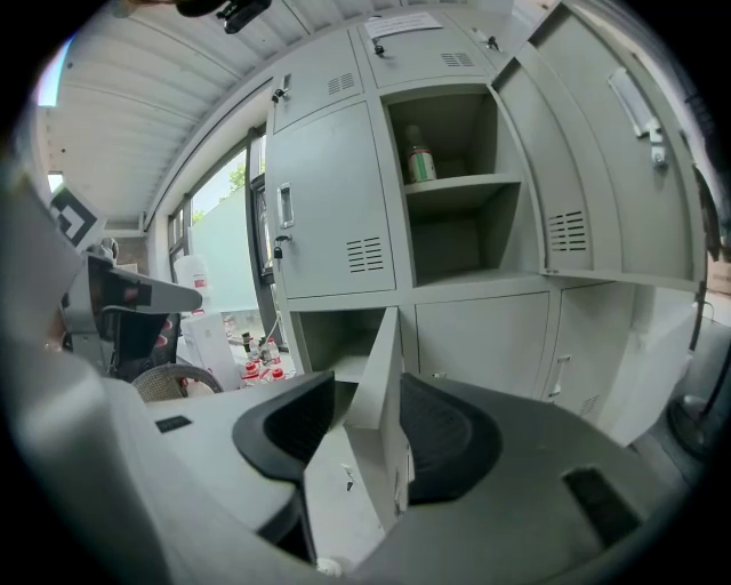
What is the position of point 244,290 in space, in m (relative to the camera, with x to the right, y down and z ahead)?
(-1.204, 0.033, 1.509)

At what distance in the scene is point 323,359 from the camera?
509mm

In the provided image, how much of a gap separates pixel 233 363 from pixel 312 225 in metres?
1.538

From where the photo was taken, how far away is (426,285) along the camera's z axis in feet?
1.054

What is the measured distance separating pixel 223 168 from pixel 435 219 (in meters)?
2.453

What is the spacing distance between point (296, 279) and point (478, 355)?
412mm

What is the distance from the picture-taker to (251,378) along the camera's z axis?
0.855 m

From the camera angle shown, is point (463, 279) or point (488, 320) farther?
point (463, 279)

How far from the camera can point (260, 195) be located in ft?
4.319

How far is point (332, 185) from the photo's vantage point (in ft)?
1.040

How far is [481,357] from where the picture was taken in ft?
0.921

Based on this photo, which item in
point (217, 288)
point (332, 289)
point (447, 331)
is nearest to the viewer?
point (447, 331)

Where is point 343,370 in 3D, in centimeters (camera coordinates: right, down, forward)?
(-6.8, 24.8, 48.0)

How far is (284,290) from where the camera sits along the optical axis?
0.391 metres

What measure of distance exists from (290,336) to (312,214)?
29.9 cm

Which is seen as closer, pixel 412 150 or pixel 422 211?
pixel 412 150

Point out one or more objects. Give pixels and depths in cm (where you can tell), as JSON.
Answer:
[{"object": "door", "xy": [382, 377]}, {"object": "bottle", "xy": [419, 154], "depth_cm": 34.5}]

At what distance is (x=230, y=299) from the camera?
162.7 cm
